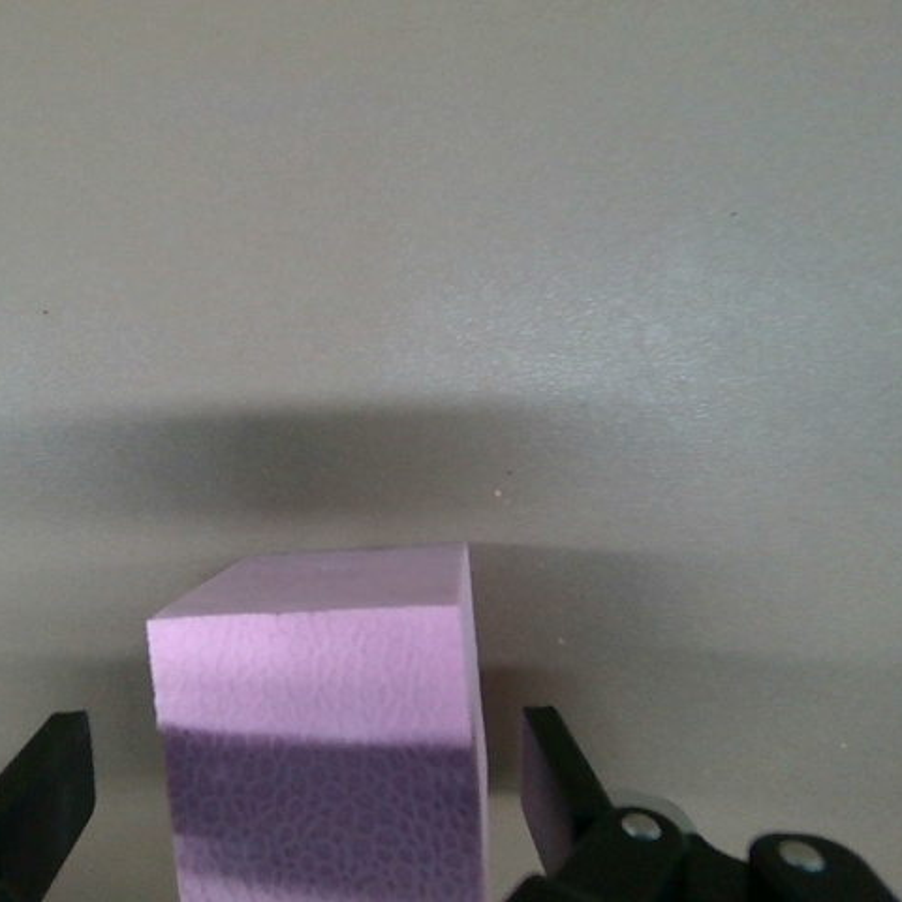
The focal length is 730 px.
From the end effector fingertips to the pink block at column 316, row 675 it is 1.3 inches.
